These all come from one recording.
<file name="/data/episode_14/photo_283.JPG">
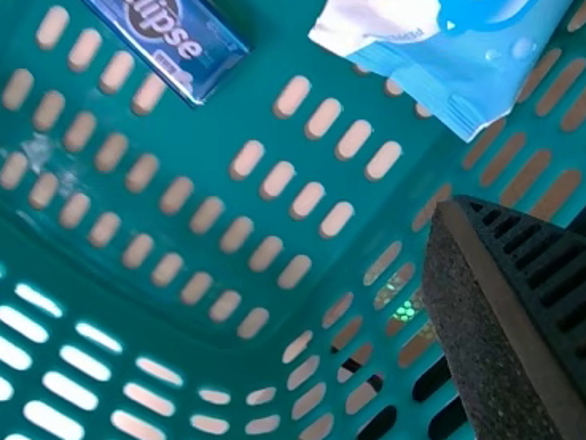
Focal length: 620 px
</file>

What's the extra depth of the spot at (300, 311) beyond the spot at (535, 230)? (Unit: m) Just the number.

0.220

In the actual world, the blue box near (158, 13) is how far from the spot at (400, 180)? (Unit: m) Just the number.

0.138

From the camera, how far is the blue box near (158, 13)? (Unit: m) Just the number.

0.253

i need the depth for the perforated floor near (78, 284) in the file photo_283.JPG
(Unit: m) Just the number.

0.315

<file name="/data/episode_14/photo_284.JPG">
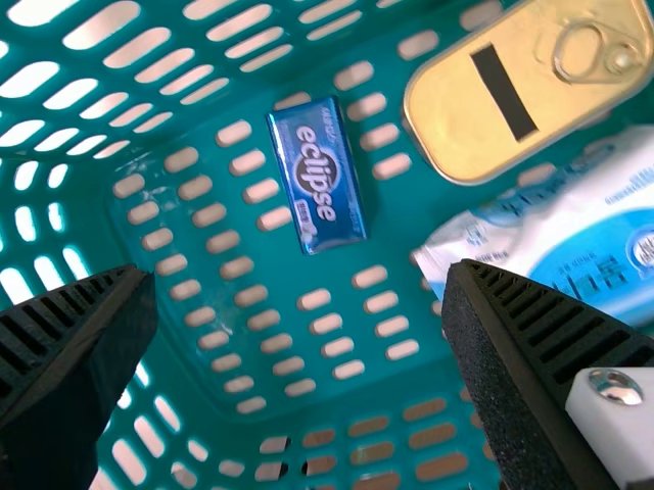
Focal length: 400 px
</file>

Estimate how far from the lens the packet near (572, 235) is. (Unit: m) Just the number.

0.180

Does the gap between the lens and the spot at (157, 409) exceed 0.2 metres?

Yes.

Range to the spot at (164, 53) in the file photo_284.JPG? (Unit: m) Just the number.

0.146

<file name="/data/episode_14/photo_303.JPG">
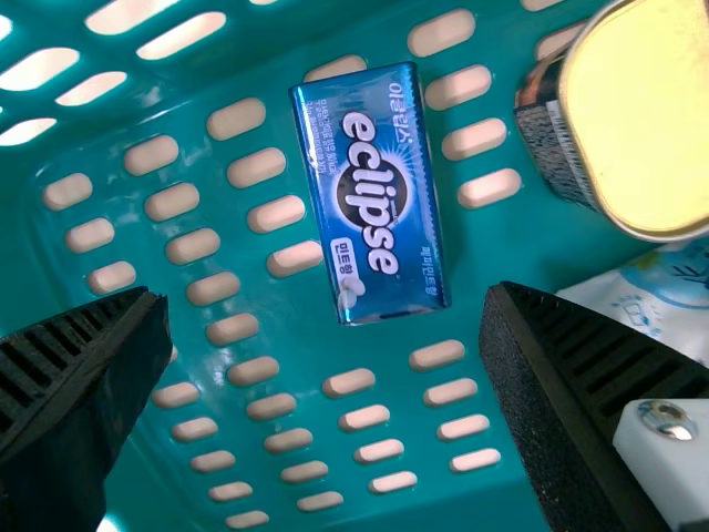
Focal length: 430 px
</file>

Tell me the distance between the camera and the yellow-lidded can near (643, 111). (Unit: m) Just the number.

0.097

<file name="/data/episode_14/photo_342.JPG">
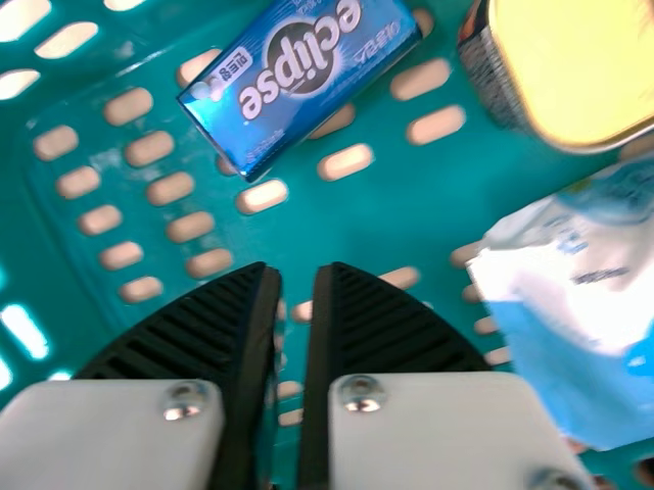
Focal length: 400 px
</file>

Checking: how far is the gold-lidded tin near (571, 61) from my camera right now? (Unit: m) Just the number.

0.099

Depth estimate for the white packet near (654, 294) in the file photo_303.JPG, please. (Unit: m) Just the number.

0.128

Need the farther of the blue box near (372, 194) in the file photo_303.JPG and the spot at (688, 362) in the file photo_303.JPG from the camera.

blue box near (372, 194) in the file photo_303.JPG

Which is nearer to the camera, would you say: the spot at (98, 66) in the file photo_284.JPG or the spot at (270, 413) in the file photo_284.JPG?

spot at (98, 66) in the file photo_284.JPG

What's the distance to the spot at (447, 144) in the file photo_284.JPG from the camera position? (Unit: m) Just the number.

0.175

